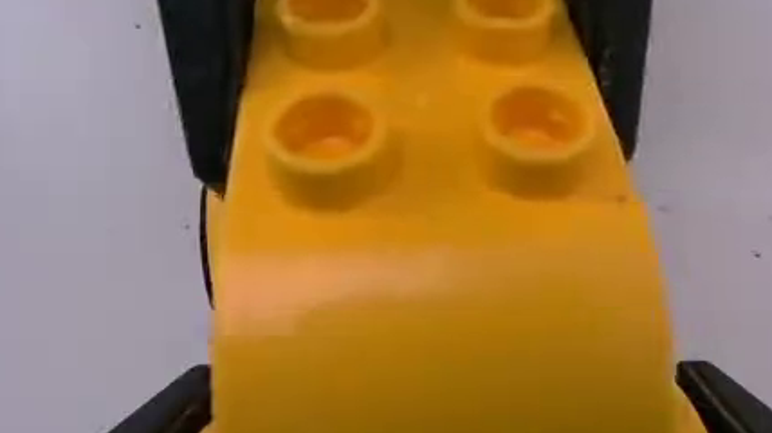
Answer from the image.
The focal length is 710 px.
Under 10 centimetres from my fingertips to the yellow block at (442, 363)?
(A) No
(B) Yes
(B) Yes
